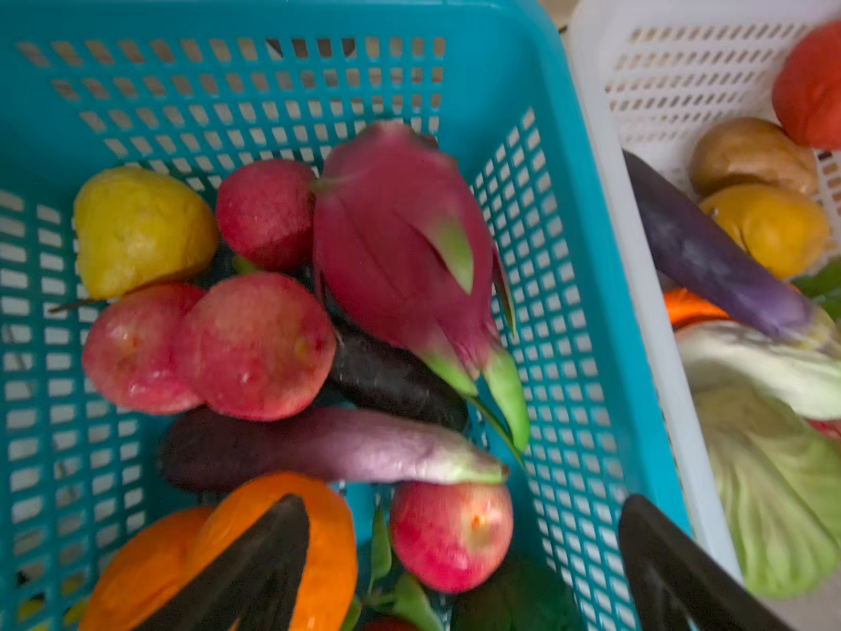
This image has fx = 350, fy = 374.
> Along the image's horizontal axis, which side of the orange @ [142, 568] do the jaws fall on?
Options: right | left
right
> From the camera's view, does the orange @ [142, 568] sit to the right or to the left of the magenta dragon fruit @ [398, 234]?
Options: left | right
left
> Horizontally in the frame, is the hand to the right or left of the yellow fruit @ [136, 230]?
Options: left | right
right
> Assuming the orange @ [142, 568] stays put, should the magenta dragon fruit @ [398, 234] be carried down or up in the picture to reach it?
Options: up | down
down
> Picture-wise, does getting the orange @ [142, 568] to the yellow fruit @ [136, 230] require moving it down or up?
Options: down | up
up
